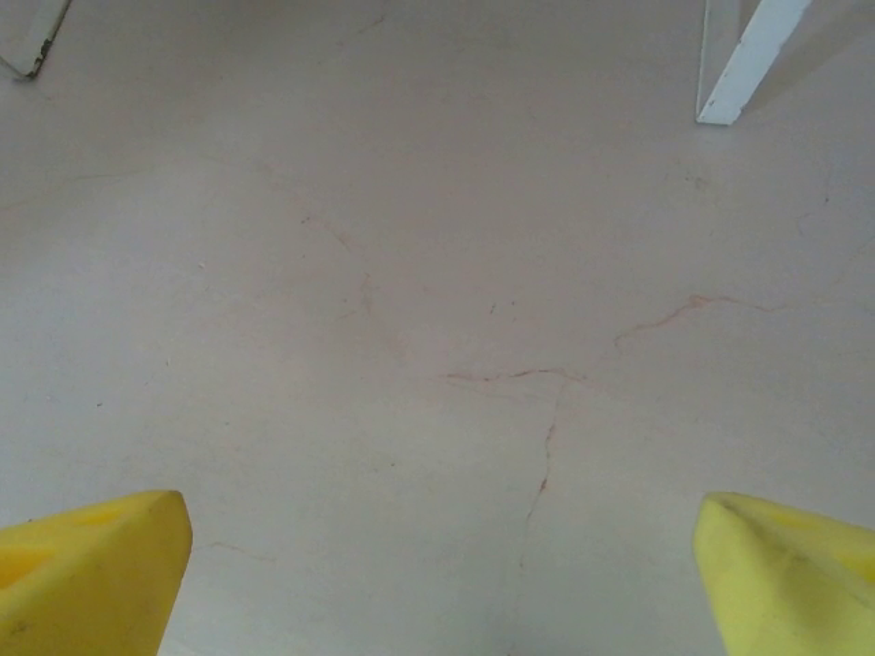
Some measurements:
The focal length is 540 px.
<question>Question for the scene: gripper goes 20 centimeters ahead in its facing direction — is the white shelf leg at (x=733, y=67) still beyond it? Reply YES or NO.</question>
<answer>NO</answer>
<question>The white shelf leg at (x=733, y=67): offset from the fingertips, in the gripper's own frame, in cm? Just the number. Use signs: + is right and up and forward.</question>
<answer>(8.6, 7.0, 10.8)</answer>
